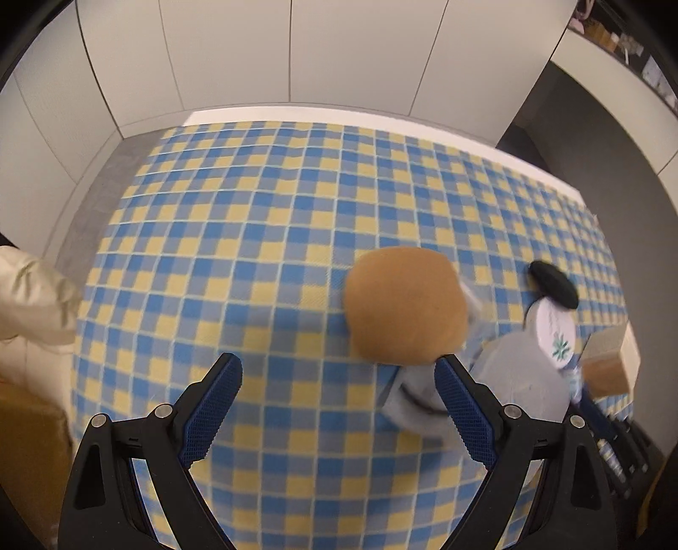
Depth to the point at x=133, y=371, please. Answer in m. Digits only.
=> 0.117
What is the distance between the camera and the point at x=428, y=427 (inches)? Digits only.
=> 4.7
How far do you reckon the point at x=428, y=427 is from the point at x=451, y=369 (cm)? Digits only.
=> 4.8
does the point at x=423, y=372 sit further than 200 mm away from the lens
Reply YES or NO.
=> NO
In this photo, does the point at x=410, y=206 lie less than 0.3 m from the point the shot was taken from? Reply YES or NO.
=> YES
